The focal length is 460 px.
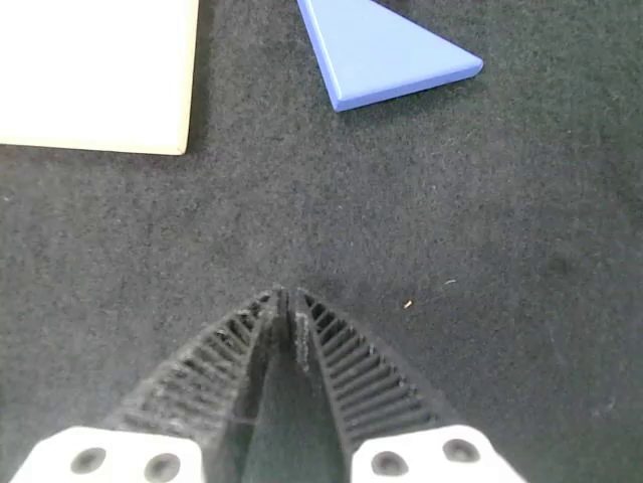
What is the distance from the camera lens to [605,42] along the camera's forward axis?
151mm

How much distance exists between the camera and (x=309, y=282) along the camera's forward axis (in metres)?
0.143

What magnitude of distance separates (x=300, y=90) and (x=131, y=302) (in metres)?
0.086

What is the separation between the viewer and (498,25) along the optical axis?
5.95 inches

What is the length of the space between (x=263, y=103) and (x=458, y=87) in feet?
0.209

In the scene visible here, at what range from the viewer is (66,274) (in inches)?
5.60

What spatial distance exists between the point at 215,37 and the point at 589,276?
5.60 inches

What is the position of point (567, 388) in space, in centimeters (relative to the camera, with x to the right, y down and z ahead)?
(7.7, 4.8, 14.1)

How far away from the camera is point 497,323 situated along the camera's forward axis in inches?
5.62

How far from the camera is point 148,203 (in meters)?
0.145

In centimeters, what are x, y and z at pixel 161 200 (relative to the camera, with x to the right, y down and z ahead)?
(-4.9, -1.1, 14.5)

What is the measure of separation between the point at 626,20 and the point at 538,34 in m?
0.032

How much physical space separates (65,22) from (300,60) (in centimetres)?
7.6

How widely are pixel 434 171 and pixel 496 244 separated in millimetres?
30

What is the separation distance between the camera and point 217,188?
14.5cm

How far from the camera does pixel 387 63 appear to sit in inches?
5.46

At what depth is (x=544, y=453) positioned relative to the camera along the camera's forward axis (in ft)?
0.457

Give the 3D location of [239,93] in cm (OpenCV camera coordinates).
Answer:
(-2.5, -4.6, 14.8)
